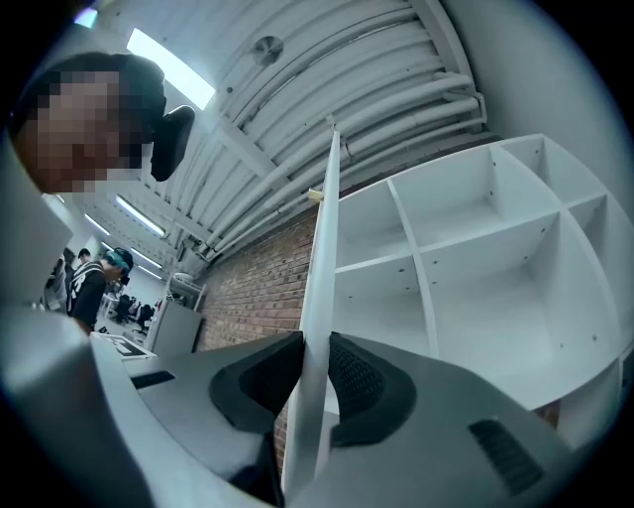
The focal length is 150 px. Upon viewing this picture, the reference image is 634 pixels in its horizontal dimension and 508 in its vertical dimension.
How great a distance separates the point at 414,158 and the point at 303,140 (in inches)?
38.66

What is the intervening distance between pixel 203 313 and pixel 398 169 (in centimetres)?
291.5

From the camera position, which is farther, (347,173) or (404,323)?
(347,173)

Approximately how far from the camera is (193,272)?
317.5 cm

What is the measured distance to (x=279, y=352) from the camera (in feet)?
0.258

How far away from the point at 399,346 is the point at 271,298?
0.863 m

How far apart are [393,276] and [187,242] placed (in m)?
3.604

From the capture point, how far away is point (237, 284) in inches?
60.30

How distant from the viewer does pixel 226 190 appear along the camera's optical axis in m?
1.696

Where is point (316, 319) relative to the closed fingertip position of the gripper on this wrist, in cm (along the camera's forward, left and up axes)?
(0.0, -0.7, 0.7)

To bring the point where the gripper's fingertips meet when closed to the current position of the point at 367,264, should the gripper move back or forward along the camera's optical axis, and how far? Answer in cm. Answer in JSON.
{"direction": "forward", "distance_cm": 24.8}

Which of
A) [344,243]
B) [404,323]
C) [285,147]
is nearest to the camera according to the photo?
[404,323]

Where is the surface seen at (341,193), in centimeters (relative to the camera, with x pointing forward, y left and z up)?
(120.7, -20.9, 55.2)

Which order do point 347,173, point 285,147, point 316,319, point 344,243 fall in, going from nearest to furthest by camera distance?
point 316,319, point 344,243, point 347,173, point 285,147

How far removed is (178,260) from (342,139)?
4281 mm

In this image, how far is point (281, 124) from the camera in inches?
42.15

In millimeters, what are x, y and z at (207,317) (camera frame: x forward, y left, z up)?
(1690, 1480, -790)

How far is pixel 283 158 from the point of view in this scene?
1353 mm

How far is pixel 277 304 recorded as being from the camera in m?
0.961

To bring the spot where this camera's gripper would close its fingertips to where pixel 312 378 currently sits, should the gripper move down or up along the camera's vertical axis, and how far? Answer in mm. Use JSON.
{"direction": "down", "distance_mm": 34}

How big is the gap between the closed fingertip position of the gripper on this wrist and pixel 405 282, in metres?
0.391

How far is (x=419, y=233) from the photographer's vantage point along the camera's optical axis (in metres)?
0.533

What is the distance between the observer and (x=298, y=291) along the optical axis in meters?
0.905

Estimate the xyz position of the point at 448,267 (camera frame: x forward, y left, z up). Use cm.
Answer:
(30.5, -33.1, -2.2)

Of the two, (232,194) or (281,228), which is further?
(232,194)

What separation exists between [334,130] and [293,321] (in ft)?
4.009

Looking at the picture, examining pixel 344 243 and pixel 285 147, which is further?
pixel 285 147
